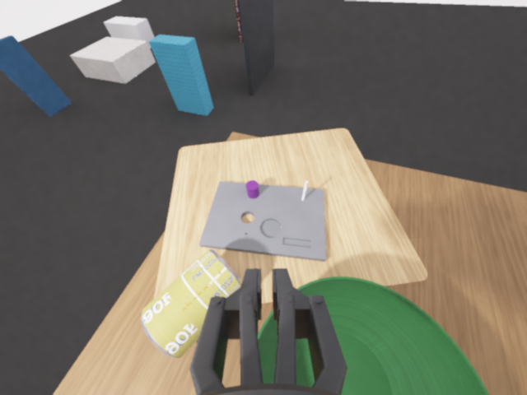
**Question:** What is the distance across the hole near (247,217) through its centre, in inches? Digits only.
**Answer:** 1.0

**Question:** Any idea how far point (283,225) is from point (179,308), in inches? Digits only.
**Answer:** 7.5

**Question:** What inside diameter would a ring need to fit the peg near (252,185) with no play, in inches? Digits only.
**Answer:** 0.9

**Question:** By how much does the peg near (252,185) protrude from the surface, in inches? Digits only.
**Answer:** 1.1

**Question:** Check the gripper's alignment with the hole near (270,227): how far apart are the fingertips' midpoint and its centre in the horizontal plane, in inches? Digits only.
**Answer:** 4.8

